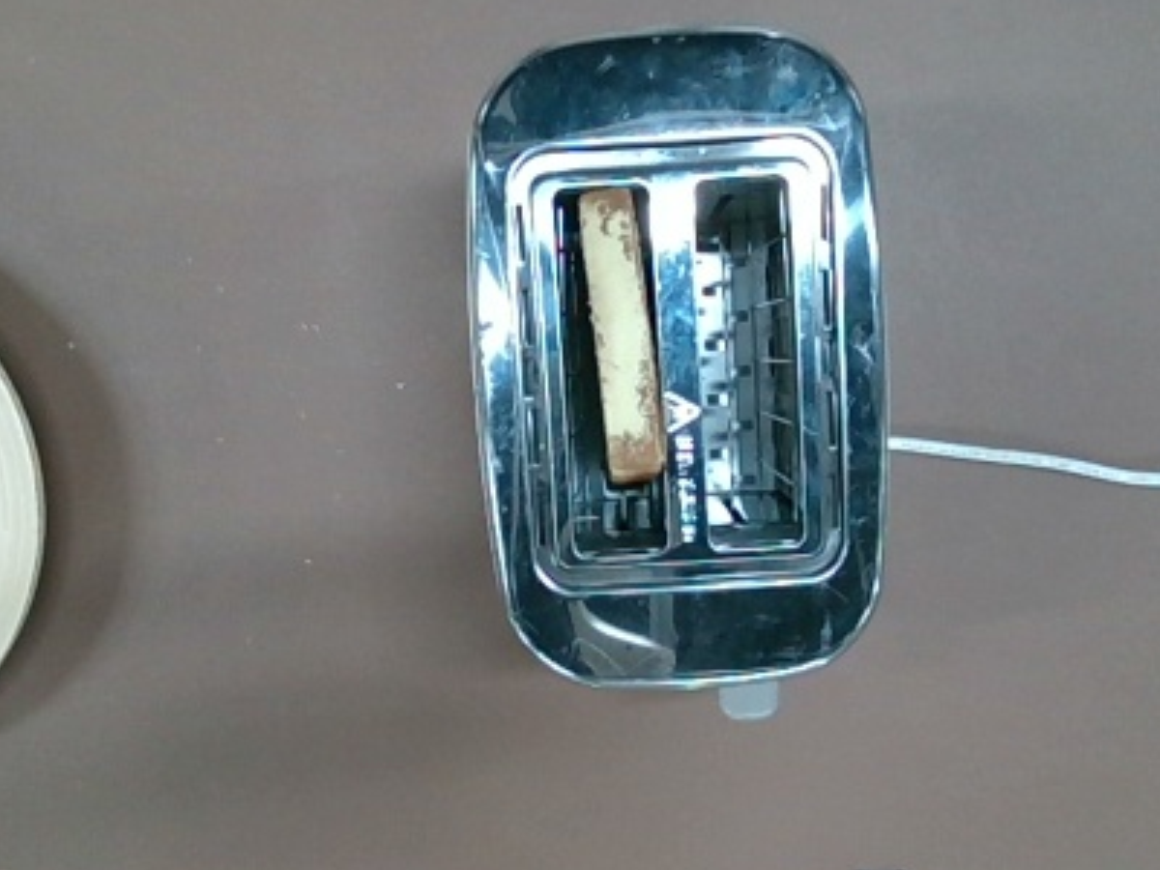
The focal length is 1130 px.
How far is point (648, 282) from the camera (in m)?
0.430
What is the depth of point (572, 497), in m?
0.439
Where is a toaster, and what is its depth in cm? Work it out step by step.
Pixel: (677, 587)
Edges: (660, 33), (712, 686)
Apparent size = √((712 − 660)² + (686 − 33)²) = 655 px
Actual size ≈ 24.7 cm
Distance = focal length × actual size / apparent size = 1130 × 24.7 / 655 = 42.6 cm
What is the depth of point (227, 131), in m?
0.593
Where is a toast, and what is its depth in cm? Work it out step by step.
Pixel: (624, 332)
Edges: (607, 191), (641, 482)
Apparent size = √((641 − 607)² + (482 − 191)²) = 293 px
Actual size ≈ 10.9 cm
Distance = focal length × actual size / apparent size = 1130 × 10.9 / 293 = 42.0 cm
